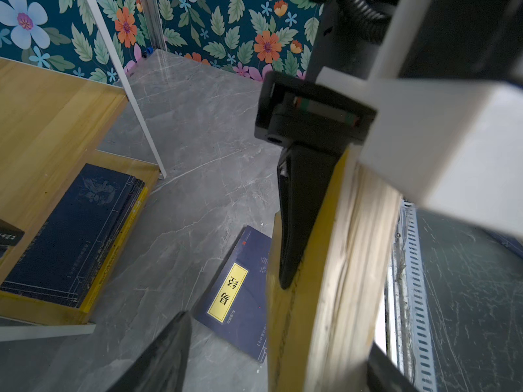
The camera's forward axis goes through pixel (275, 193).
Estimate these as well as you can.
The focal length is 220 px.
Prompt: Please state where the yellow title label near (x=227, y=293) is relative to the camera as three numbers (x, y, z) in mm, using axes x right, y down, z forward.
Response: (-65, 158, 392)

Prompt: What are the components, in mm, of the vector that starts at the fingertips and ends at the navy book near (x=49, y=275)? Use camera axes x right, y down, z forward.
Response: (-282, 44, 194)

